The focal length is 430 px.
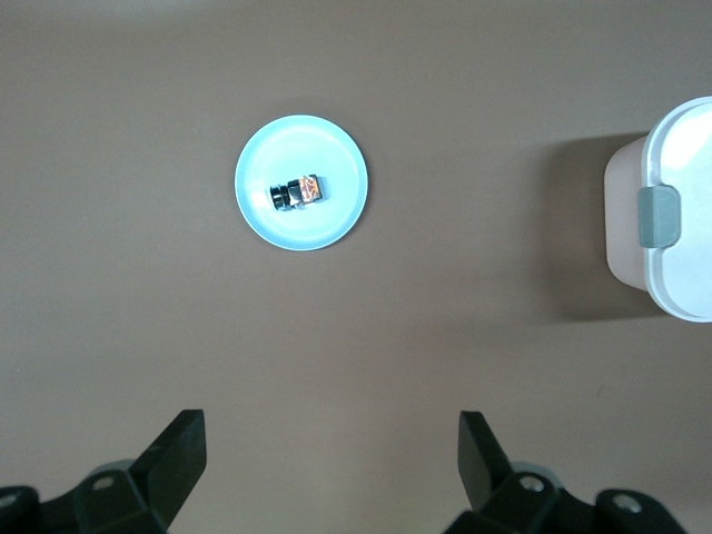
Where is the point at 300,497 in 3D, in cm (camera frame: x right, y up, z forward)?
(-9.1, -35.0, 66.3)

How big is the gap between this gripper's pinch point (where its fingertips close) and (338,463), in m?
0.542

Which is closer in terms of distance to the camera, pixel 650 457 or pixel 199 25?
pixel 199 25

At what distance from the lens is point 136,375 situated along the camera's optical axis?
651 mm

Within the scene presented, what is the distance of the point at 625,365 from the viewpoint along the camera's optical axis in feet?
2.053

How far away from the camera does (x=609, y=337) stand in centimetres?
62.2

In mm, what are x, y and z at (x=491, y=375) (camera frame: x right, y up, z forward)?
(194, -153, 633)

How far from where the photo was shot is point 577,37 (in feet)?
1.904

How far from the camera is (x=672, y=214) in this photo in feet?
1.471

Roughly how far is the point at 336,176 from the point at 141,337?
14.87 inches

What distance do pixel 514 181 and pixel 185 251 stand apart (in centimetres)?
48.3

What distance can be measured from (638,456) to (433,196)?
1.624 ft

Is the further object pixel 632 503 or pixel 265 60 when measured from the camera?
pixel 265 60

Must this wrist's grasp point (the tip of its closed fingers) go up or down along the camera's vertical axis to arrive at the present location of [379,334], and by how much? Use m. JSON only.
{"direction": "down", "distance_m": 0.029}

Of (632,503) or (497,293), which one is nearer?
(632,503)

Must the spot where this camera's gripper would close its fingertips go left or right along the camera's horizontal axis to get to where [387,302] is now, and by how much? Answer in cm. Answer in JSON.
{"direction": "right", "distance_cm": 5.1}

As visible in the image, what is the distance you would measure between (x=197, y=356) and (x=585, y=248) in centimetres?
58.8

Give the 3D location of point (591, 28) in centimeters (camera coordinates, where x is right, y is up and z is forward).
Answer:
(31.4, 33.0, 57.9)

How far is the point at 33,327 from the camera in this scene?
648 millimetres

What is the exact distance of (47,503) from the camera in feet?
0.344

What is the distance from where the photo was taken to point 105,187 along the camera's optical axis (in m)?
0.623

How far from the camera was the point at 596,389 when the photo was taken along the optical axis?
24.83 inches

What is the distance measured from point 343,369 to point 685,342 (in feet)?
1.639

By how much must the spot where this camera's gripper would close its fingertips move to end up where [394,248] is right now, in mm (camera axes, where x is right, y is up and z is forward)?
(60, 95, 455)

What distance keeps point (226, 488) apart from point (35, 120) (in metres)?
0.616

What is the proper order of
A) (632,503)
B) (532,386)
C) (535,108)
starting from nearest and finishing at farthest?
(632,503) < (535,108) < (532,386)

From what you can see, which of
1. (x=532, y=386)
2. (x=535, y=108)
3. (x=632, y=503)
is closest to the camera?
(x=632, y=503)
